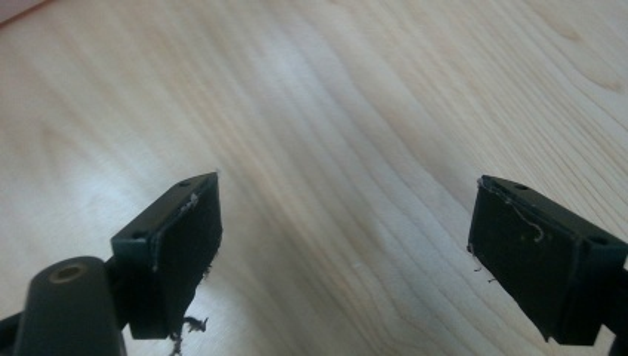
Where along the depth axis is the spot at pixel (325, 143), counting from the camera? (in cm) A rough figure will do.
14 cm
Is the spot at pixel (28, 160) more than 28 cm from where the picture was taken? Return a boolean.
False
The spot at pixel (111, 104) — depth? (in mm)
125 mm
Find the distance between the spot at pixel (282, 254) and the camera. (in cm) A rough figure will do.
13 cm
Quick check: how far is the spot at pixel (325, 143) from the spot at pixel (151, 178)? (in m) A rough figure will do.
0.07 m
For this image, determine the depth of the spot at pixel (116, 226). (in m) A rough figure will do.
0.12 m
